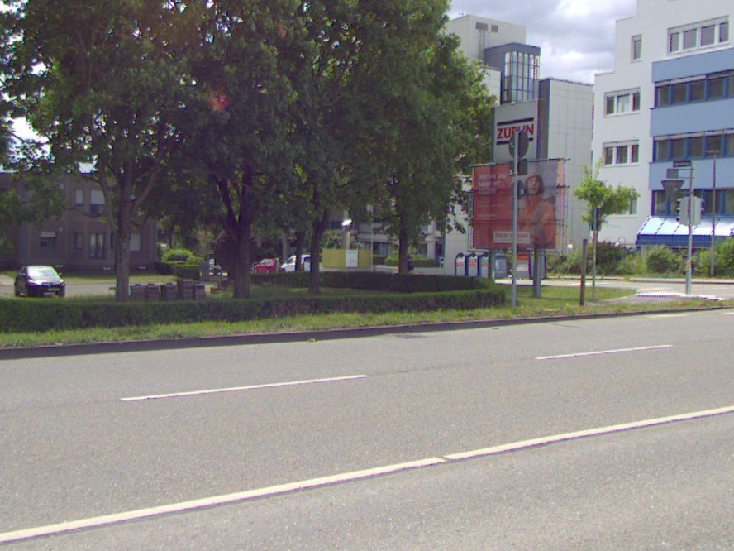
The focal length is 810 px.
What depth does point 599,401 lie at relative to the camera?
26.5 feet

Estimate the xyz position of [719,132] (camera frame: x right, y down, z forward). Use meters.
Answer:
(22.59, -9.04, 57.09)

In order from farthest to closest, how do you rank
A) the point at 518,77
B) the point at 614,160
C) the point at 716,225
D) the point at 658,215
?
1. the point at 518,77
2. the point at 614,160
3. the point at 658,215
4. the point at 716,225

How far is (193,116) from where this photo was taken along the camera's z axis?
16506 millimetres

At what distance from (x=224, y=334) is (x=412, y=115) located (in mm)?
14782

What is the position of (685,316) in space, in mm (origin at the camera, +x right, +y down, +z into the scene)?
(6255, 760, 17549)

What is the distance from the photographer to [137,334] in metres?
11.3

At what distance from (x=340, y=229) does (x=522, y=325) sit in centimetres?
6257

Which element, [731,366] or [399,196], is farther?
[399,196]

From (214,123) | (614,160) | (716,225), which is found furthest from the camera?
(614,160)

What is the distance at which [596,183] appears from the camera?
53767 millimetres

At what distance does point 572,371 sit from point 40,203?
440 inches

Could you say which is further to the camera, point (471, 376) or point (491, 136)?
point (491, 136)

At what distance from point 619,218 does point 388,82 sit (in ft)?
146

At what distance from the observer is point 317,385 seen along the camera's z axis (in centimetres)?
841

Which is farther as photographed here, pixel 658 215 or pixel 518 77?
pixel 518 77

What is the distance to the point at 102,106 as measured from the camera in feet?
55.2

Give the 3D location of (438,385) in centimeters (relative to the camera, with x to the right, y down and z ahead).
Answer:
(70, 108, 863)

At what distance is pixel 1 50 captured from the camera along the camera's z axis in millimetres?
16091

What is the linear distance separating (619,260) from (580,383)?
4417 centimetres

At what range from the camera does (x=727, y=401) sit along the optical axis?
8.13 m

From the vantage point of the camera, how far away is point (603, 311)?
59.7ft

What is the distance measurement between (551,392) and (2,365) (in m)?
6.12
